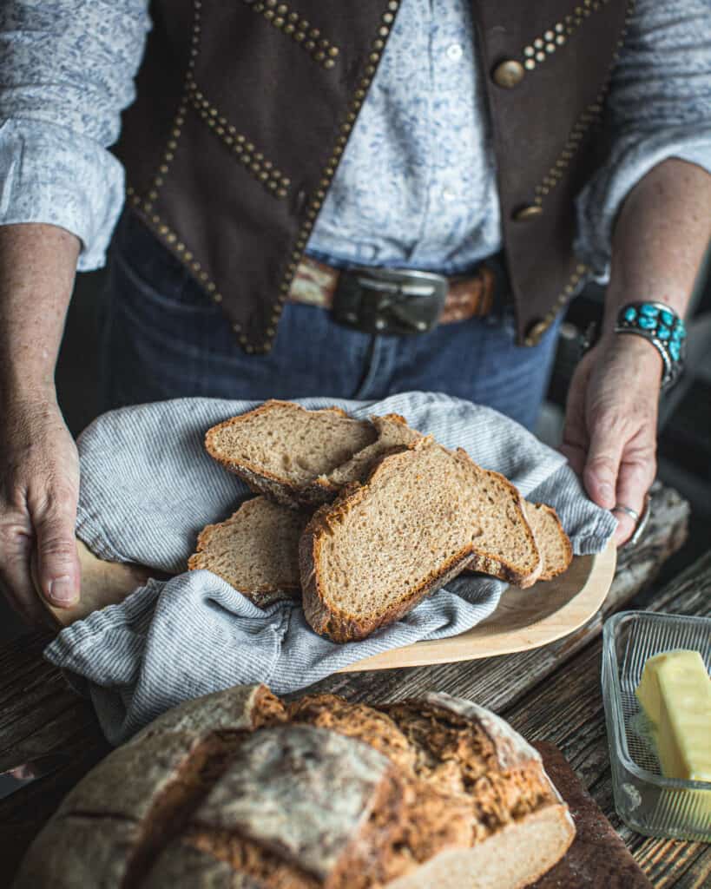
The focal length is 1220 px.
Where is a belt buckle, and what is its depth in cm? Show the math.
Location: (389, 299)
Endpoints: (333, 299), (444, 300)
Span in the image = √((444 − 333)² + (300 − 299)²) = 111 px
Physical span ≈ 9.1 cm
Depth = focal length × physical span ÷ span in the image = 1220 × 9.1 ÷ 111 = 100.0 cm
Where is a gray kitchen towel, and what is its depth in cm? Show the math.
Location: (219, 619)
Endpoints: (49, 645), (574, 477)
Span in the image = √((574 − 49)² + (645 − 477)²) = 551 px
Physical span ≈ 35.0 cm
Depth = focal length × physical span ÷ span in the image = 1220 × 35.0 ÷ 551 = 77.5 cm
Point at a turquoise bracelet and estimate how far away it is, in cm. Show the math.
Location: (657, 334)
Endpoints: (633, 302), (682, 370)
Span in the image = √((682 − 633)² + (370 − 302)²) = 84 px
Physical span ≈ 6.6 cm
Depth = focal length × physical span ÷ span in the image = 1220 × 6.6 ÷ 84 = 95.9 cm
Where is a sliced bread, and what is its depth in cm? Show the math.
Location: (410, 539)
Endpoints: (301, 587), (518, 492)
Span in the image = √((518 − 301)² + (587 − 492)²) = 237 px
Physical span ≈ 15.3 cm
Depth = focal length × physical span ÷ span in the image = 1220 × 15.3 ÷ 237 = 78.8 cm
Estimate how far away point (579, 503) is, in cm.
85.8
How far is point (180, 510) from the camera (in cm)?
82.1
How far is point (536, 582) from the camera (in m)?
0.817
